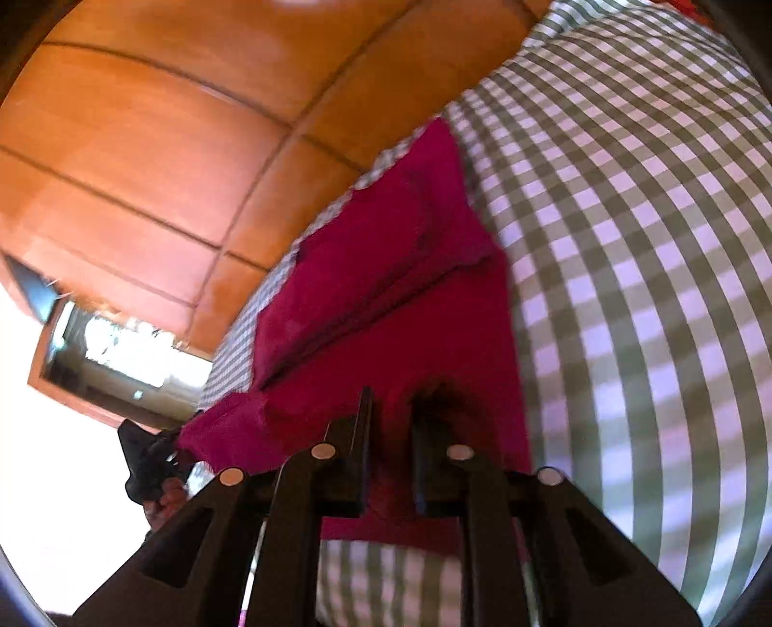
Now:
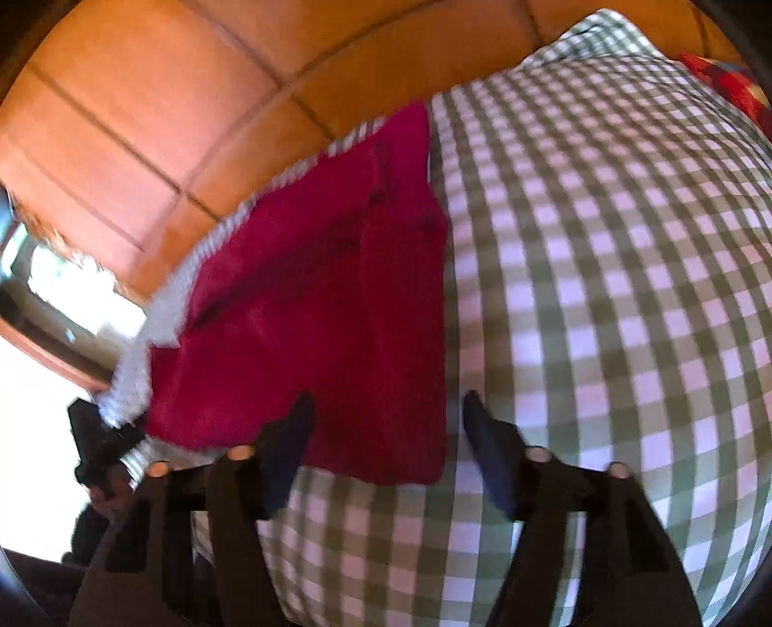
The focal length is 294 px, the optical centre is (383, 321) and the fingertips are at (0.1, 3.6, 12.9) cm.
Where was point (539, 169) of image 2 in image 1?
[585, 173]
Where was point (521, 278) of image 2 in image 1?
[595, 313]
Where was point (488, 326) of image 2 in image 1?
[568, 376]
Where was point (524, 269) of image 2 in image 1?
[597, 302]
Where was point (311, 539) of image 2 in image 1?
[409, 594]
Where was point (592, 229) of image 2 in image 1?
[658, 239]
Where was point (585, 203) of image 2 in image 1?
[644, 207]
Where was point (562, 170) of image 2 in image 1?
[611, 169]
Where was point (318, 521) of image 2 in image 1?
[415, 579]
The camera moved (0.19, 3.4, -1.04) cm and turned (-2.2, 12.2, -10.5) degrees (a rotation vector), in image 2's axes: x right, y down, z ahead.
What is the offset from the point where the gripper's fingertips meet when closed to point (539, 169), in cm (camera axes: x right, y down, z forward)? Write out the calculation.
Match in image 1: (585, 173)
Lens distortion: too large to triangulate
Depth by eye ≈ 18.6 cm
Right of the camera ≈ 12.4 cm
Down from the camera ≈ -12.0 cm
From the fingertips = (right, down, depth) - fingertips = (12.4, -12.0, 18.6) - (0.1, 3.6, 12.9) = (12.3, -15.6, 5.7) cm
Between the fingers? no
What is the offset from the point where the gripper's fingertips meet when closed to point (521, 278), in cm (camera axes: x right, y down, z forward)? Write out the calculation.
Match in image 1: (595, 313)
Lens distortion: too large to triangulate
Depth by eye ≈ 15.7 cm
Right of the camera ≈ 8.1 cm
Down from the camera ≈ -2.5 cm
From the fingertips = (right, down, depth) - fingertips = (8.1, -2.5, 15.7) - (0.1, 3.6, 12.9) = (8.0, -6.1, 2.8) cm
Between the fingers? no
